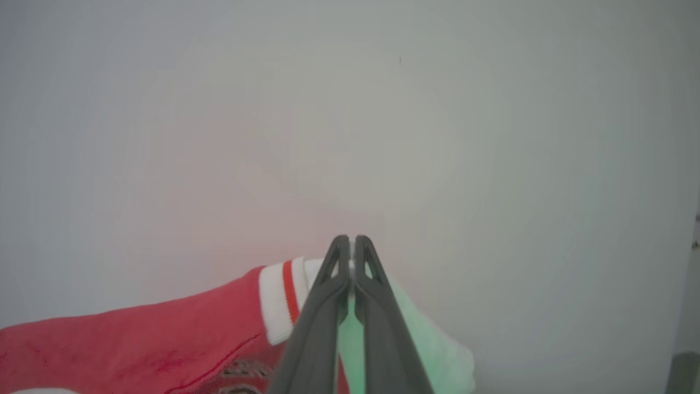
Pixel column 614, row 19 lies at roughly 20 centimetres from the camera.
